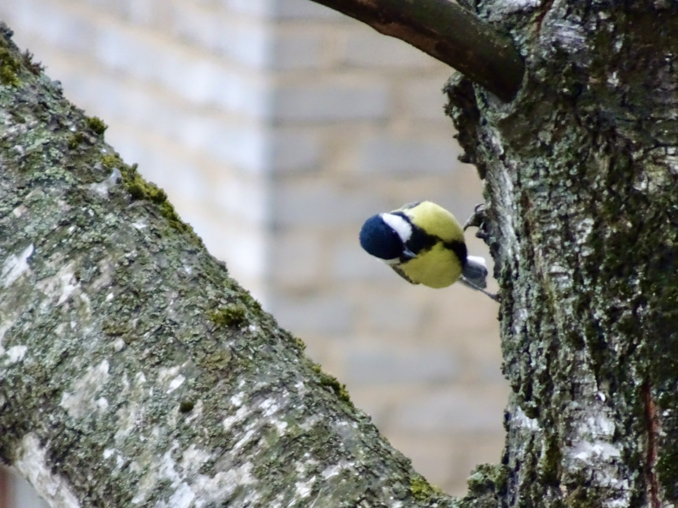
the great tit bird width estimate ... 6.0 centimeters
depth to the great tit bird ... 92.6 centimeters
